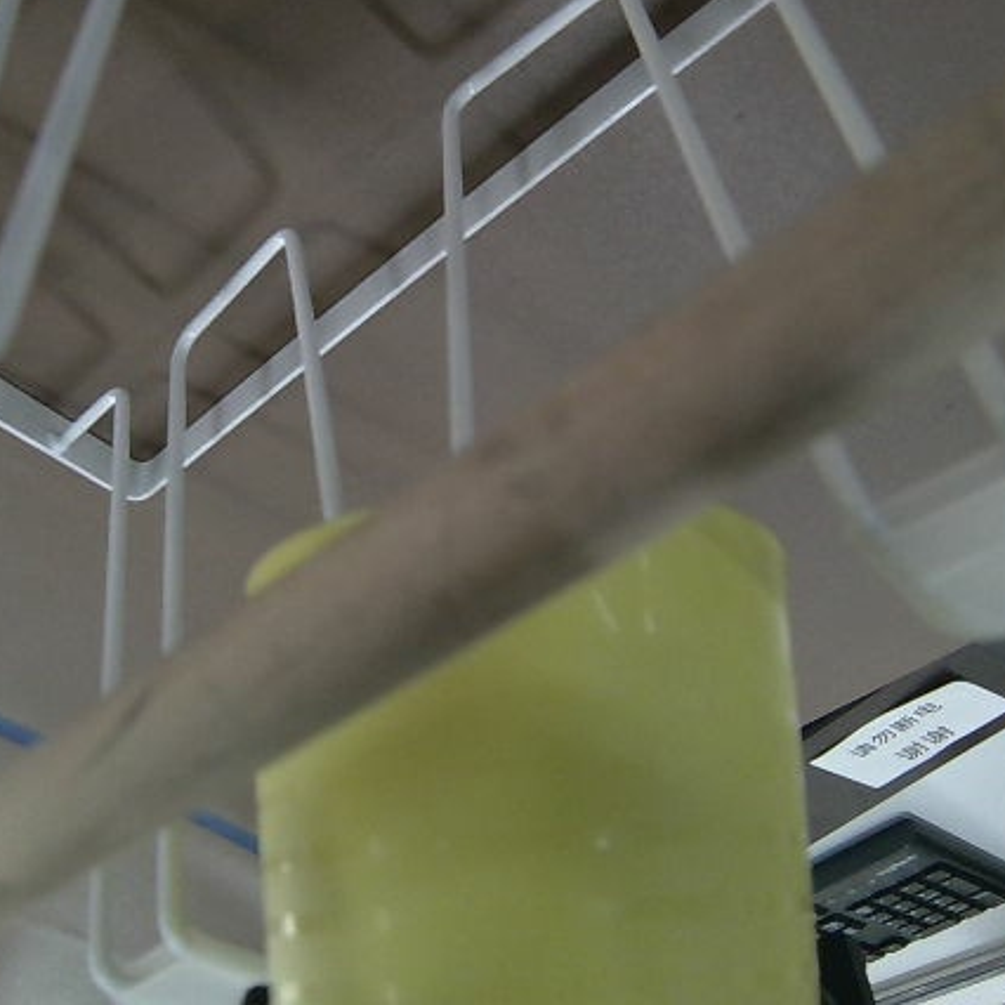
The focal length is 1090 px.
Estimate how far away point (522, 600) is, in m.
0.079
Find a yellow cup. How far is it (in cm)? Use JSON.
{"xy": [560, 822], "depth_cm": 8.9}
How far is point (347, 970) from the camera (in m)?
0.092
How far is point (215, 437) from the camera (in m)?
0.283
